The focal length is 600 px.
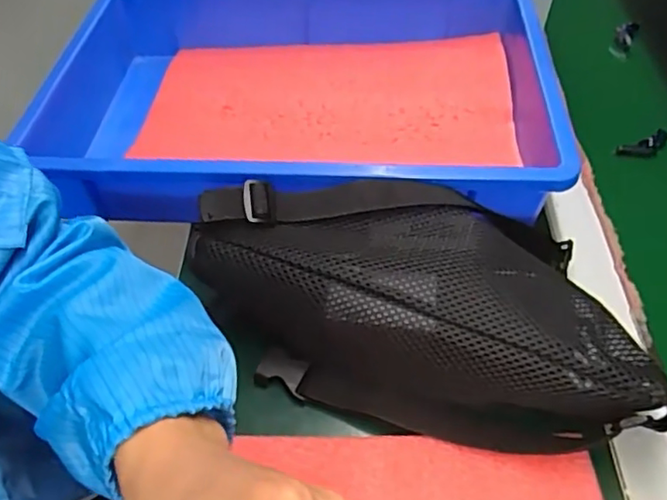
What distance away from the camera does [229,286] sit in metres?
0.39

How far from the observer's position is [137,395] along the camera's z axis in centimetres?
25.3

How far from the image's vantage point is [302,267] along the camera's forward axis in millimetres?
372

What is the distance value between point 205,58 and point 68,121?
0.621ft

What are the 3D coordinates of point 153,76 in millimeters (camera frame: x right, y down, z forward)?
(-202, -196, 658)

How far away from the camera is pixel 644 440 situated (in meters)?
0.38

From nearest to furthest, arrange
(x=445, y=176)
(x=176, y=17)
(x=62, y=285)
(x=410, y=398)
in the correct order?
1. (x=62, y=285)
2. (x=410, y=398)
3. (x=445, y=176)
4. (x=176, y=17)

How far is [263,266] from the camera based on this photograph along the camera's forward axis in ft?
1.23

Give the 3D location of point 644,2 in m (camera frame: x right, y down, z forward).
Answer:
(0.695, -0.556, 1.414)

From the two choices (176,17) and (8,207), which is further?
(176,17)

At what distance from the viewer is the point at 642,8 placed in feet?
4.68

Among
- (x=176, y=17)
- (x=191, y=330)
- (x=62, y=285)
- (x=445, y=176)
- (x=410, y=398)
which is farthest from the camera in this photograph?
(x=176, y=17)

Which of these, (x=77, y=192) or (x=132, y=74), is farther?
(x=132, y=74)

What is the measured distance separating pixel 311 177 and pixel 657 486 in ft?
0.95

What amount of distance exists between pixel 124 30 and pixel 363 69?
10.64 inches

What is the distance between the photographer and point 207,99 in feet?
1.95

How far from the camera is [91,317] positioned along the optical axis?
0.30 metres

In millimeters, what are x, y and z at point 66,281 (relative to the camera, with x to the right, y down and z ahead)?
(-154, 18, 332)

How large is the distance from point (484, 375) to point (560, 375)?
40mm

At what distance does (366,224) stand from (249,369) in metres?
0.13

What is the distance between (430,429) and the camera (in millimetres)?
379

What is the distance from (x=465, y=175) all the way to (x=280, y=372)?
0.19 metres

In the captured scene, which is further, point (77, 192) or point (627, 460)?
point (77, 192)
